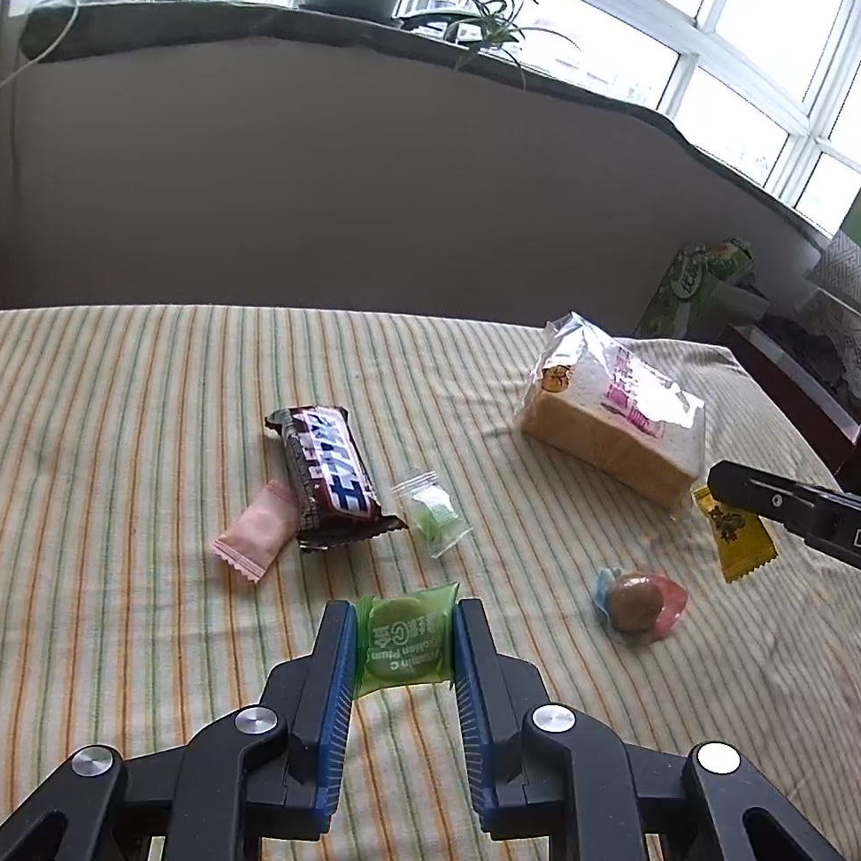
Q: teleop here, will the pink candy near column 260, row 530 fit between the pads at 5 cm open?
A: Yep.
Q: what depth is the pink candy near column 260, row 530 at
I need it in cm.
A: Roughly 19.8 cm from the viewpoint.
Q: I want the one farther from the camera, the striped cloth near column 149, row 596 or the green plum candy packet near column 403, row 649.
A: The striped cloth, I'd say.
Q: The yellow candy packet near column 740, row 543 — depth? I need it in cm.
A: About 20.3 cm.
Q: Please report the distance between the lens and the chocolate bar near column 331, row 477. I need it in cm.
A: The chocolate bar near column 331, row 477 sits about 20.6 cm away.
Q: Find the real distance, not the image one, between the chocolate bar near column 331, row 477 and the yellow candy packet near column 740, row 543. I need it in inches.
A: About 6.9 in.
